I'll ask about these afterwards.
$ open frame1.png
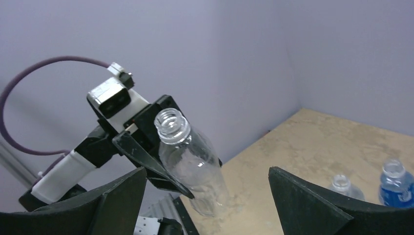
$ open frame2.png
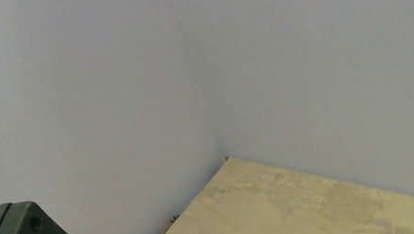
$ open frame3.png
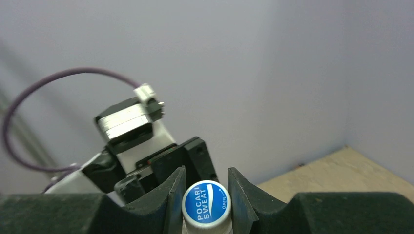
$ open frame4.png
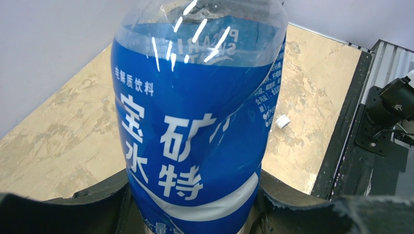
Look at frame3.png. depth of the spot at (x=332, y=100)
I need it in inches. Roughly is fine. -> roughly 32 inches
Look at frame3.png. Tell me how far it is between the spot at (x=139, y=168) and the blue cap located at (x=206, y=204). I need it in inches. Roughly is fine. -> roughly 6 inches
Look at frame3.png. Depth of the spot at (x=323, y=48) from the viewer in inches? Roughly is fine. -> roughly 28 inches
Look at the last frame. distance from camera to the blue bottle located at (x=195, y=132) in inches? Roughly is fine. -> roughly 2 inches
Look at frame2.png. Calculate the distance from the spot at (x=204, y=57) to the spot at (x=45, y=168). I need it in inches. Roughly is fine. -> roughly 15 inches
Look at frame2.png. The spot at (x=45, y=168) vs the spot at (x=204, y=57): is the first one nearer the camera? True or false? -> true
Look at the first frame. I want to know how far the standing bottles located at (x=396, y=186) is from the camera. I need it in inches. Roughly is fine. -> roughly 15 inches
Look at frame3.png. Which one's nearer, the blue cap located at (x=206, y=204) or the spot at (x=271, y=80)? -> the blue cap located at (x=206, y=204)
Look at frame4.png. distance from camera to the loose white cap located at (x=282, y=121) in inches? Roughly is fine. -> roughly 19 inches
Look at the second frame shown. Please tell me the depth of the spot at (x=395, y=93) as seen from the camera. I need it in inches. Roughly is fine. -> roughly 26 inches
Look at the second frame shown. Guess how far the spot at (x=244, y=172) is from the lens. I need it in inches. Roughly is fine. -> roughly 37 inches
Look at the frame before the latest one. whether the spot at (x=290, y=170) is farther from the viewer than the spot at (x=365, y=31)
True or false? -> true
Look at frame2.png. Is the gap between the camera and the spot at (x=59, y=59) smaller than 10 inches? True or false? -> false
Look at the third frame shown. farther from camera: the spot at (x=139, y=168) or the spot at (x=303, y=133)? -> the spot at (x=303, y=133)
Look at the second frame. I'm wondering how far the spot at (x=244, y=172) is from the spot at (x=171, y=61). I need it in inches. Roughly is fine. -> roughly 12 inches
